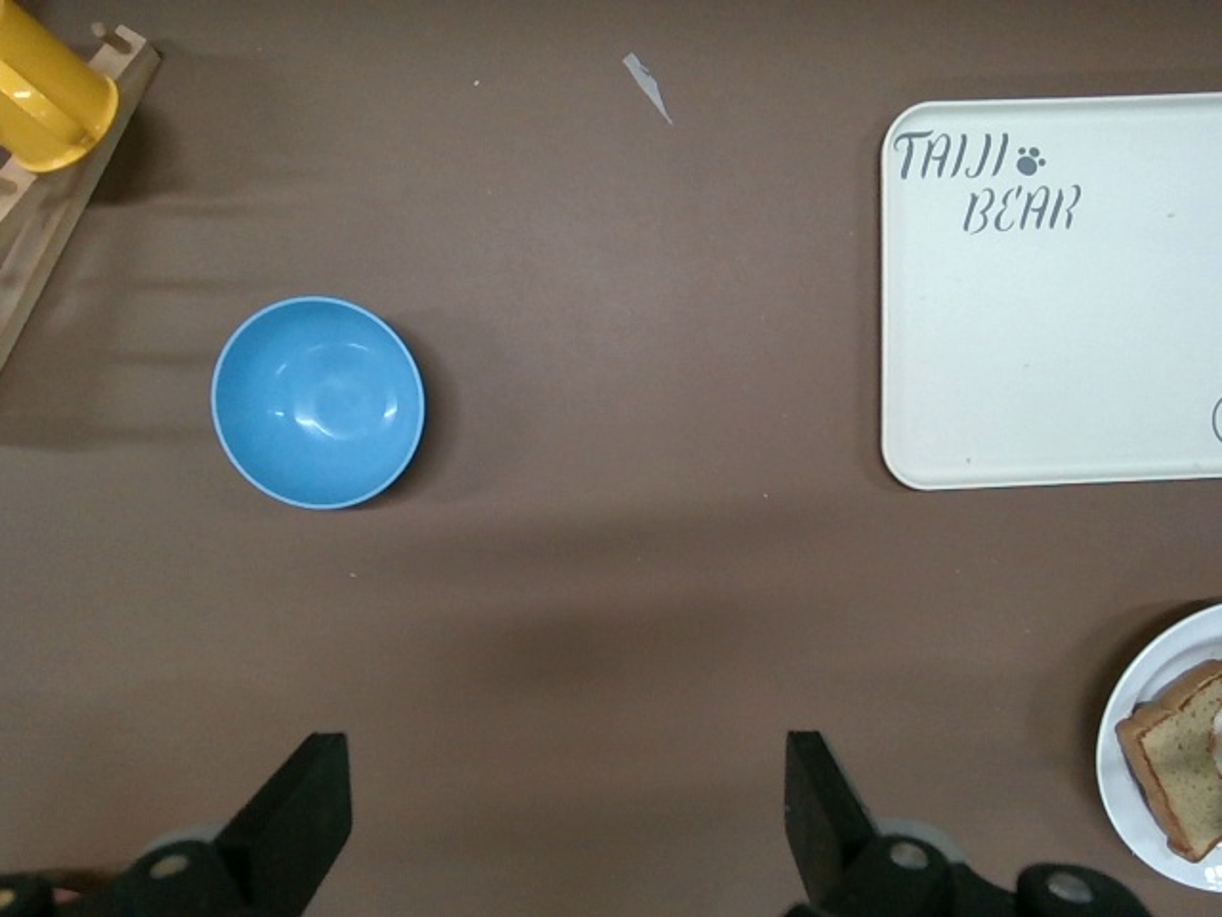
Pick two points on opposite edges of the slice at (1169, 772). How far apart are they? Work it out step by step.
True span ≈ 11.9 cm
Edges: (1169, 684), (1169, 847)
Apparent span = 847 − 684 = 163 px
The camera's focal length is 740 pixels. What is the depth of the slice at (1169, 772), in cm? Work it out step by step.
Distance from the camera = focal length × true span ÷ apparent span = 740 × 11.9 ÷ 163 = 54.0 cm
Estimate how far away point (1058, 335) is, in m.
0.521
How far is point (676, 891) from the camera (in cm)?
56.1
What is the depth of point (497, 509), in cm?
52.6
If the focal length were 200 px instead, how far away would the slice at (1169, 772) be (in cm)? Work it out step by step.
Distance from the camera = focal length × true span ÷ apparent span = 200 × 11.9 ÷ 163 = 14.6 cm
